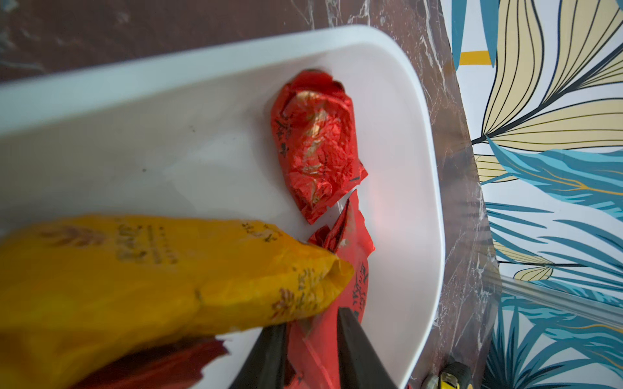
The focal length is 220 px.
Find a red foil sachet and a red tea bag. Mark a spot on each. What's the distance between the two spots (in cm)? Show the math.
Red foil sachet: at (312, 115), depth ~ 9.9 cm
Red tea bag: at (303, 359), depth ~ 8.9 cm
Gap in the image plane ~ 9.7 cm
Depth gap = 9.9 - 8.9 = 1.0 cm
Straight-line distance = sqrt(gap in the image plane**2 + depth gap**2) = sqrt(9.7**2 + 1.0**2) = 9.8 cm
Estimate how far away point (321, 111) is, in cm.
9.8
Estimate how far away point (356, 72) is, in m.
0.095
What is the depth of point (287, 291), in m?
0.070
